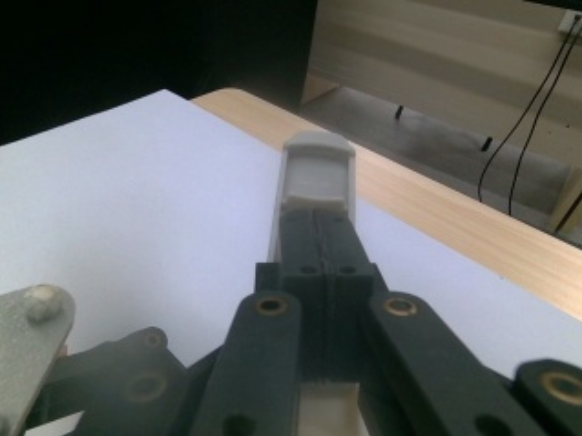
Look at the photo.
Operator: Checking: how far is the spot at <261, 83> from my camera right now (metres)? A rough figure will do.
Robot: Somewhere near 1.17 m.
Operator: Give me the range from the camera to the spot at <509, 154>. (in metres) A rough figure will do.
Robot: That's 1.67 m.
Operator: camera to the spot at <579, 143> distance pls
(in metres) A rough figure will do.
Robot: 1.19 m.
Operator: What's the camera depth reading for the spot at <303, 30> (metres)? A rough figure will do.
Robot: I'd say 1.22 m.
Operator: Which is closer to where the photo was taken from, the spot at <114, 97> or the spot at <489, 349>?
Robot: Looks like the spot at <489, 349>.
Operator: Between the spot at <509, 154> and the spot at <261, 83>, what's the distance (metres)? A rough figure will do.
Robot: Best guess: 1.11 m.
Operator: Compute the depth of the spot at <115, 190> in camera coordinates. (in metres) A rough figure will do.
Robot: Looks like 0.32 m.
